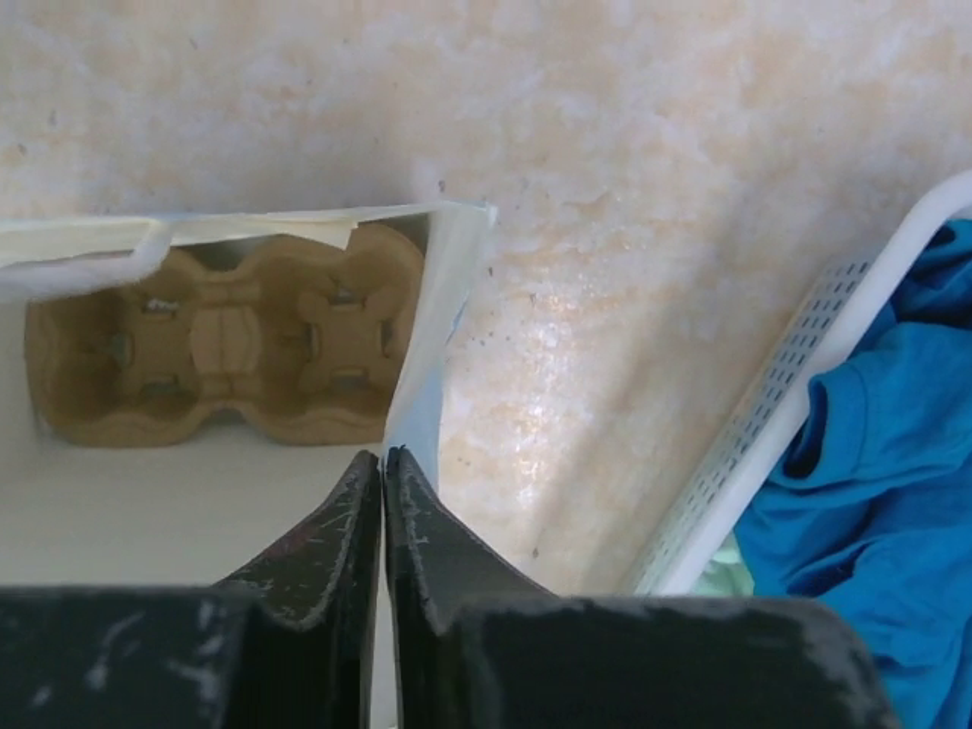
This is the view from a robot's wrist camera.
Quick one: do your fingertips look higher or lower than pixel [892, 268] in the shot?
Lower

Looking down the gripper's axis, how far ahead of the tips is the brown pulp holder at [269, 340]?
5.5 in

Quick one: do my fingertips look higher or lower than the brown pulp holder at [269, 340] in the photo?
Lower

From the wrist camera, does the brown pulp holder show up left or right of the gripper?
Left

